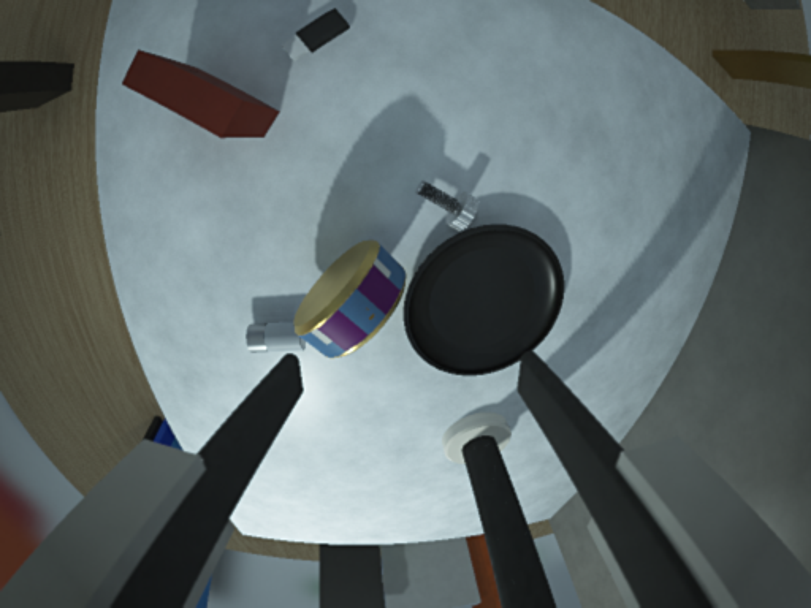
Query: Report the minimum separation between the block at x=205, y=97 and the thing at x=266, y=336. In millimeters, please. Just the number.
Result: 154
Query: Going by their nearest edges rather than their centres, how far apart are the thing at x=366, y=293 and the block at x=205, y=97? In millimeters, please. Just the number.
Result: 109
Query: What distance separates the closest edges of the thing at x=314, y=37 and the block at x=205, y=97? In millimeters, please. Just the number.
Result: 37
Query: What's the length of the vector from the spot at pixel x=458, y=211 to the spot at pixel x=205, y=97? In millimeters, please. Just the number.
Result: 180
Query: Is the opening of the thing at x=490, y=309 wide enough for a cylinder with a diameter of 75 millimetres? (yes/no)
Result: yes
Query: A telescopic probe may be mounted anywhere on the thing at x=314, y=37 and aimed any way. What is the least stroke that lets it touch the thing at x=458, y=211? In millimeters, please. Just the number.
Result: 126
